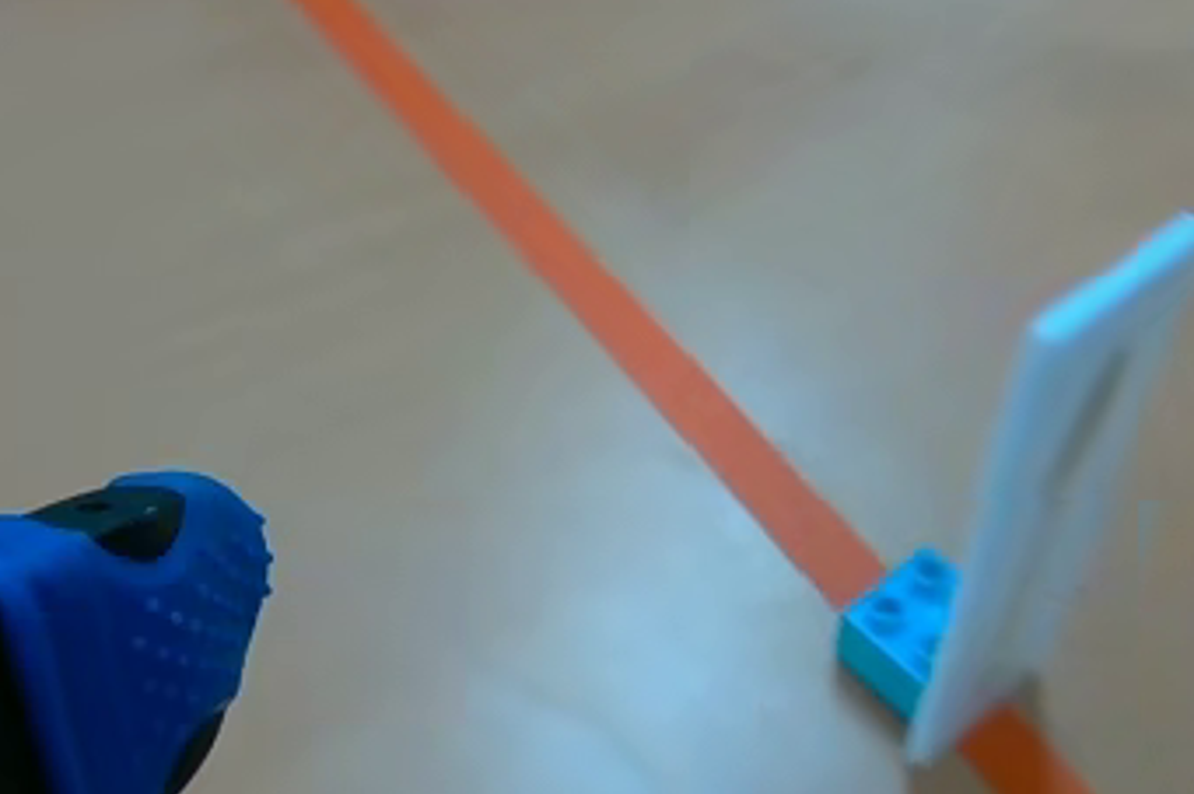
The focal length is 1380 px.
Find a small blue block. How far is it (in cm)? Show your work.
Pixel: (898, 627)
Endpoints: (869, 691), (922, 551)
Size in pixels = √((922 - 869)² + (691 - 551)²) = 150 px
True size ≈ 3.7 cm
Distance = focal length · true size / size in pixels = 1380 · 3.7 / 150 = 34.0 cm
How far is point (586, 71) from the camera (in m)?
0.49
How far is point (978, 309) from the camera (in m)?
0.42
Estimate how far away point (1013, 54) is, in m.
0.50
